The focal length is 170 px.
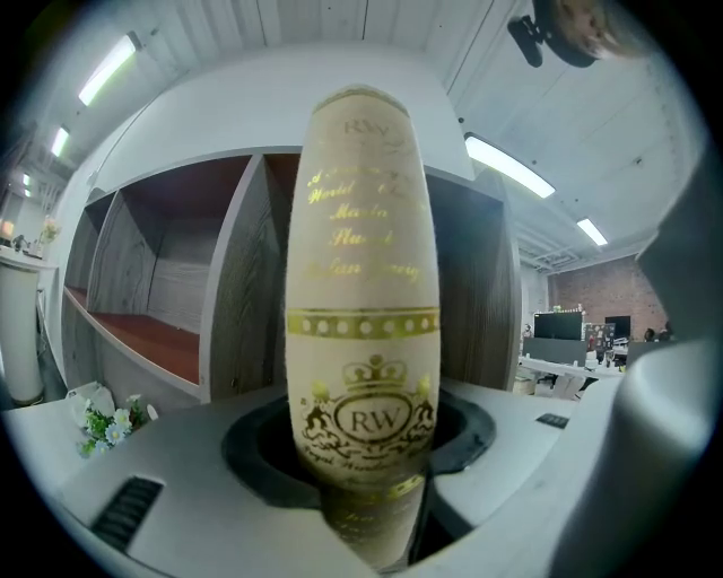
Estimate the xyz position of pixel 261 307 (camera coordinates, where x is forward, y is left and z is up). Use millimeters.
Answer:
(177, 115, -22)

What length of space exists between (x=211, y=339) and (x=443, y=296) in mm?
281

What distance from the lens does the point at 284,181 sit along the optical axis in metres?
0.157

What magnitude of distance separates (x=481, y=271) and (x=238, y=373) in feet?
0.911

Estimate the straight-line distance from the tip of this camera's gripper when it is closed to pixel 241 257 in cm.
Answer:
13.9

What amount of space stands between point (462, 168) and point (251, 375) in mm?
539

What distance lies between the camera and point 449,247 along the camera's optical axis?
0.801 ft

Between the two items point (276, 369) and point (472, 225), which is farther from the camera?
point (276, 369)

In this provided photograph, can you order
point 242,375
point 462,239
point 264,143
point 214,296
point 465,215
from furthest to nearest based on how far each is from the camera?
point 264,143 → point 462,239 → point 465,215 → point 242,375 → point 214,296

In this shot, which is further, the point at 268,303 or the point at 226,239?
the point at 268,303

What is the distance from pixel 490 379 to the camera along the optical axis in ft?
0.441

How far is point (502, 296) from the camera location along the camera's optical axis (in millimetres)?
141

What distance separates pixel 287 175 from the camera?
5.88 inches

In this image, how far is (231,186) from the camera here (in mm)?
163

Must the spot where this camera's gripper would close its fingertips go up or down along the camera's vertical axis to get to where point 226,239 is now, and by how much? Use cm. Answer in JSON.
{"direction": "up", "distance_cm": 9.0}

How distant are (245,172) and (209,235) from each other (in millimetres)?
207

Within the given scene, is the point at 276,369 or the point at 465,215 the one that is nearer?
the point at 465,215

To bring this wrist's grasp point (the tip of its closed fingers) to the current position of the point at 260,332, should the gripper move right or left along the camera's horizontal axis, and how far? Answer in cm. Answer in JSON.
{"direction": "left", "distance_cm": 12.7}

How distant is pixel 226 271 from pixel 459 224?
0.251m

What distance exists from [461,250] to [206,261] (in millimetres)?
405

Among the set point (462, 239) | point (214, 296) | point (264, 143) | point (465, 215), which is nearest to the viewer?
point (214, 296)

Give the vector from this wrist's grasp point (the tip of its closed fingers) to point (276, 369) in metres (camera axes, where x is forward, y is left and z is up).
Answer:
(0.108, 0.133, -0.065)

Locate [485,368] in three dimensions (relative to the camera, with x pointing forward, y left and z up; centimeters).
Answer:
(14.5, -12.8, -8.4)

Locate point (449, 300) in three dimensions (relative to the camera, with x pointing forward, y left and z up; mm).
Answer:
(234, -127, -19)

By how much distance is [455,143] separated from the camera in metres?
0.329

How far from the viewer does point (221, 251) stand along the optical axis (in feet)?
0.345

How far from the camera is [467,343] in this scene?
18.1 centimetres
